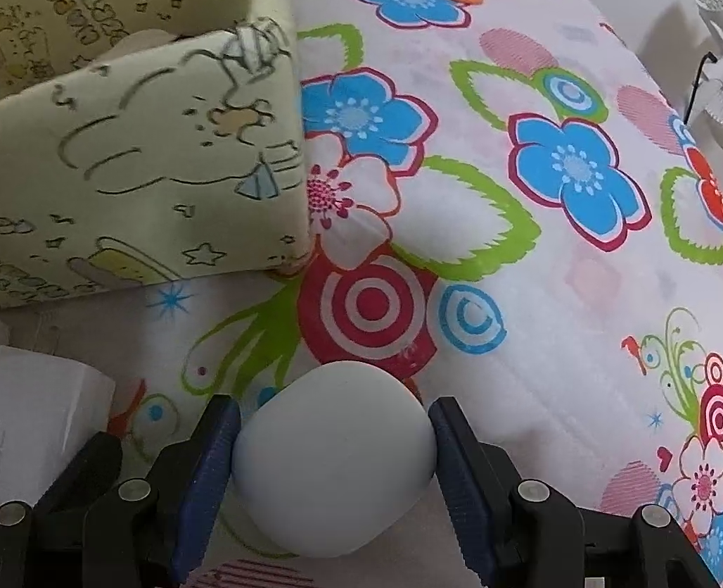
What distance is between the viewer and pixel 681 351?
0.152m

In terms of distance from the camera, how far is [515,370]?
14.7 cm

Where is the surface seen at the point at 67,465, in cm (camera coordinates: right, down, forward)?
(-9.0, 5.3, 10.4)

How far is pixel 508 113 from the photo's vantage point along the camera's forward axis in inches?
8.01

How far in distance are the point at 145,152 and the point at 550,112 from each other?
206 millimetres

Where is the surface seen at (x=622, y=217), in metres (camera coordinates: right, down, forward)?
(0.126, -0.036, 0.179)

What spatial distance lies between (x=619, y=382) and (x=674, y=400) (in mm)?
32

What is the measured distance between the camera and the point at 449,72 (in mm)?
215

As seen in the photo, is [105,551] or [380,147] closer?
[105,551]

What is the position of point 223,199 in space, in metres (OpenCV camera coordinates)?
(-0.038, -0.026, 0.112)

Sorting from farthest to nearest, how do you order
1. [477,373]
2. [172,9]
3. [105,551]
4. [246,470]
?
[172,9] > [477,373] > [246,470] > [105,551]

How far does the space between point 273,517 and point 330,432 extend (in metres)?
0.027

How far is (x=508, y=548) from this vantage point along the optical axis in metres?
0.065

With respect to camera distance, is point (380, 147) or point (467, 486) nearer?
point (467, 486)

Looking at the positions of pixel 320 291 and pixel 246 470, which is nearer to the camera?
pixel 246 470

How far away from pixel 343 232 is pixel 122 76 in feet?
0.354

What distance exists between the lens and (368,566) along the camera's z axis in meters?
0.118

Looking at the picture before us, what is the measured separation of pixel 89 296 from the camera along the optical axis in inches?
5.94

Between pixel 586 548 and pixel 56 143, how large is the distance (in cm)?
13.8

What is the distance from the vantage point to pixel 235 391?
0.459 feet

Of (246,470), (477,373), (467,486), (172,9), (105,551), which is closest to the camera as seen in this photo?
(105,551)

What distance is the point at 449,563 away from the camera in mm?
119

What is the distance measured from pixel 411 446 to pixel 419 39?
0.231m
